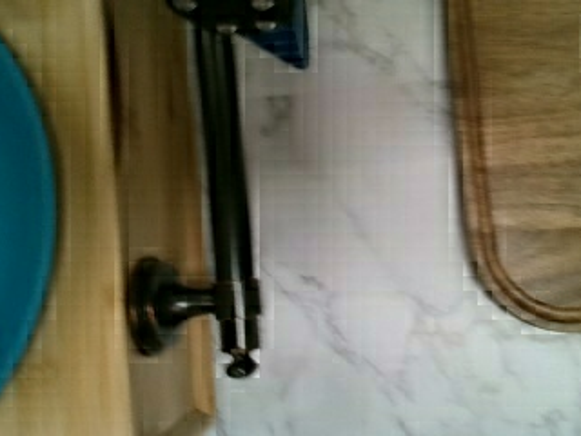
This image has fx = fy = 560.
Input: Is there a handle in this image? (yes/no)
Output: yes
